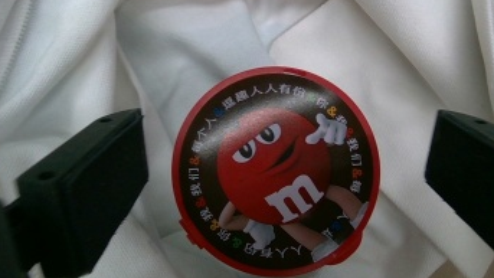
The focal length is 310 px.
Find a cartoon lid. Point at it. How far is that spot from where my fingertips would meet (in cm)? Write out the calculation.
Where the fingertips would meet: at (294, 128), depth ≈ 11.2 cm
Cartoon lid: at (275, 156), depth ≈ 9.4 cm
Ahead = object depth − fingertip depth = 9.4 − 11.2 = -1.8 cm
Right of the fingertips ≈ -0.7 cm
Down from the fingertips ≈ 0.8 cm
Straight-line distance = √(ahead² + right² + down²) = √((-1.8)² + (-0.7)² + 0.8²) = 2.1 cm
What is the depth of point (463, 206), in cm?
8.3
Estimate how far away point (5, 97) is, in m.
0.115
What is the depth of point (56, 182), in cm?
5.9
